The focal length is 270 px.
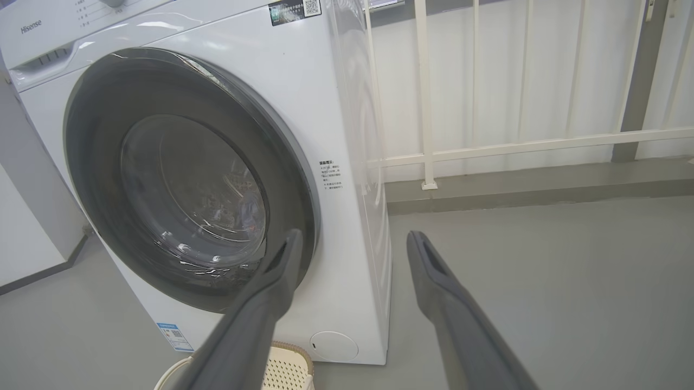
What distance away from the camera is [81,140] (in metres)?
0.422

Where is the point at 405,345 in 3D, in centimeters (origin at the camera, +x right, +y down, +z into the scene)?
(13.7, 34.7, 60.2)

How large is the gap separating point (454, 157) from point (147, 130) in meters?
1.035

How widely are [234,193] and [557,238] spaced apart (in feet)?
3.194

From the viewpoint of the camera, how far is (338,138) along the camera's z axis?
0.369 meters

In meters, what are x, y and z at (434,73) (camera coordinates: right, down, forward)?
(0.349, -0.477, 1.036)

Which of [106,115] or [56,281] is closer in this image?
[106,115]

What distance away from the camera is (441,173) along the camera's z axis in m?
1.227

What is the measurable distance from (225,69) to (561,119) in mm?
1217

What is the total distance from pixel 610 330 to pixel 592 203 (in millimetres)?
608

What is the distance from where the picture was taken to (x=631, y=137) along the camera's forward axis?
957mm

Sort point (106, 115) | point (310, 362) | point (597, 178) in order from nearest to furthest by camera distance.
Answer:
point (106, 115) < point (310, 362) < point (597, 178)

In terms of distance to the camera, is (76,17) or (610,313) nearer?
(76,17)

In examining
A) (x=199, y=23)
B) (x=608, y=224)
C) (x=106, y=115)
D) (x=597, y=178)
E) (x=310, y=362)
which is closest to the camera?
(x=199, y=23)

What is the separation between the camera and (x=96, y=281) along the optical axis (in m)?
1.132

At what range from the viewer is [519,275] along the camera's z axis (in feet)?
2.412

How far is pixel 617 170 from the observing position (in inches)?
39.60

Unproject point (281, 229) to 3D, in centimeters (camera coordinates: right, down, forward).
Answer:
(-9.9, 5.4, 41.2)

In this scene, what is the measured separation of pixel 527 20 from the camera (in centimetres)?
90.0

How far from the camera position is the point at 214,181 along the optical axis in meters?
0.520

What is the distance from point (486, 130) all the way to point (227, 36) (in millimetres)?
1051

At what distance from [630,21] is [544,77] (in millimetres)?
311

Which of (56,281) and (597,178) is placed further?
(56,281)
